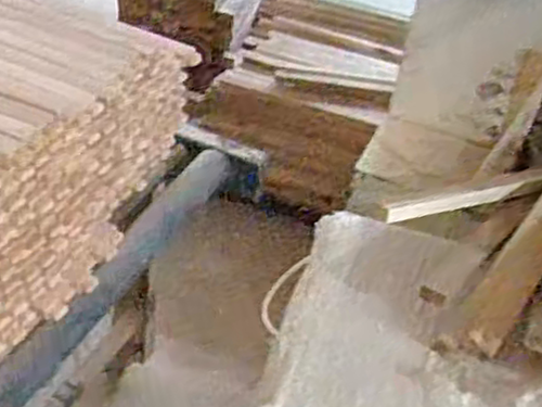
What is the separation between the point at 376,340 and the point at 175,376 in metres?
0.99

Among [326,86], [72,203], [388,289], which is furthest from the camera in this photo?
[326,86]

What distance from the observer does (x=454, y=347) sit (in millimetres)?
978

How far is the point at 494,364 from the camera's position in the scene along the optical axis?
95.0 cm

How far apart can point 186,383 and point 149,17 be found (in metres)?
1.15

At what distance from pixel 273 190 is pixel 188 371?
0.76 m

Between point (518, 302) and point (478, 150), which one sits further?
point (478, 150)

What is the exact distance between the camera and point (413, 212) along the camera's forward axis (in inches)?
54.30

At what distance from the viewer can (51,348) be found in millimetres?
997

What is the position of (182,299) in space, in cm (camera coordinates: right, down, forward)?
(-20.8, 22.4, 185.1)

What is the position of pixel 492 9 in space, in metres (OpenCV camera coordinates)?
(0.345, -0.306, 1.313)

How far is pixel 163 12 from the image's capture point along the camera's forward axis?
242.0 cm

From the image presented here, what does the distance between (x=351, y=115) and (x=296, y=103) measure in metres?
0.17

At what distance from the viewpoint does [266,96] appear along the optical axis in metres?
2.47

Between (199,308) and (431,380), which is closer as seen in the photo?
(431,380)

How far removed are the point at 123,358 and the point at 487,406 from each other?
3.521 ft

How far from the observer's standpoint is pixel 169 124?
4.038 feet

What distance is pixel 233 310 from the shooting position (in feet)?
6.03

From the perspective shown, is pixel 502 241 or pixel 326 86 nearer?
pixel 502 241

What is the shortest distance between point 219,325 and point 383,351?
93.3 centimetres

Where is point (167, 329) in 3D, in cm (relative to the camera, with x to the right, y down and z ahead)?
(-24.2, 29.4, 184.0)

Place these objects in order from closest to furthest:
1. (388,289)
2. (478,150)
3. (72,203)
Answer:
(72,203) → (388,289) → (478,150)

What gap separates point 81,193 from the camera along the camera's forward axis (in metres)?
0.97
